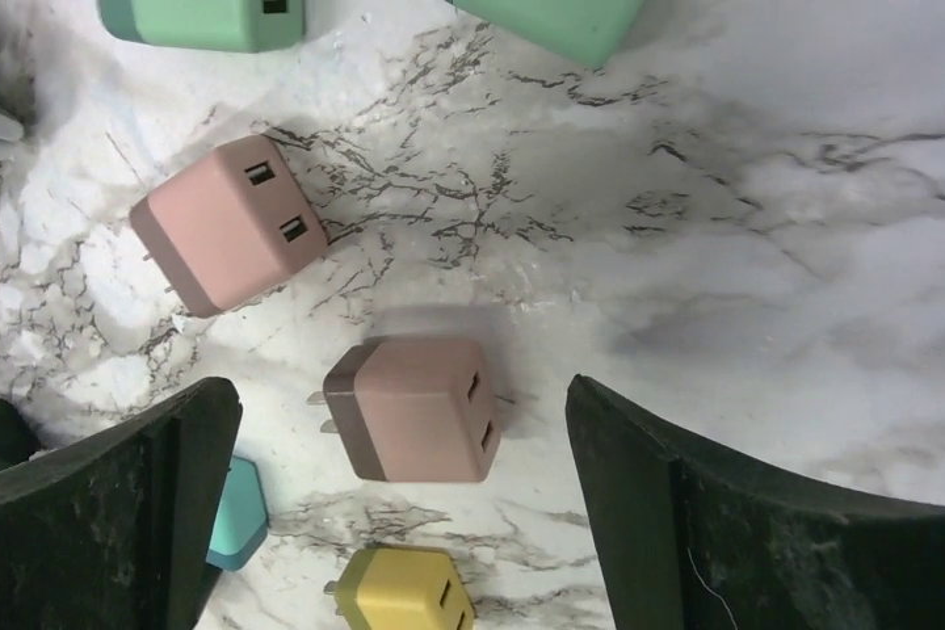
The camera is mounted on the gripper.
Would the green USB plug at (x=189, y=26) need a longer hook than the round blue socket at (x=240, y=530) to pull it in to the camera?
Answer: No.
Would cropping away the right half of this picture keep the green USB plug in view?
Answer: Yes.
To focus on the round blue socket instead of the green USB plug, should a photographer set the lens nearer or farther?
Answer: Farther.
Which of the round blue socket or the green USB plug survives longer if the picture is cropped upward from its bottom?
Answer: The green USB plug.
